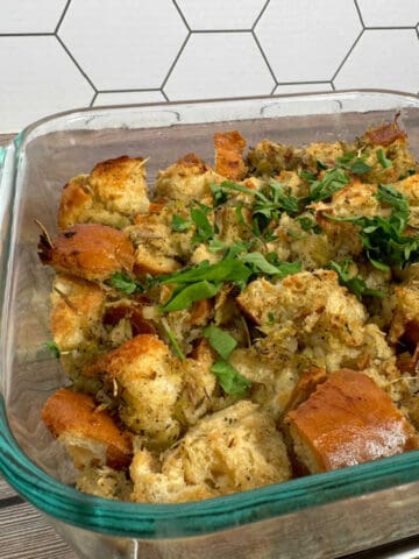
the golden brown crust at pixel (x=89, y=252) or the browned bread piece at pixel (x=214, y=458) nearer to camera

the browned bread piece

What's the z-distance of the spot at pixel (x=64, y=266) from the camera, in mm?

approx. 373 mm

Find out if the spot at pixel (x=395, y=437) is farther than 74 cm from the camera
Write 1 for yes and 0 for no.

0

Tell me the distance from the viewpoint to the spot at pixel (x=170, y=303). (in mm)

approx. 353 mm

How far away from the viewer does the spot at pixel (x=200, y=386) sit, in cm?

approx. 34.3 cm

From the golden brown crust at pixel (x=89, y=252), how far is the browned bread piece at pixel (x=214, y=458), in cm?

approx. 9.7 cm

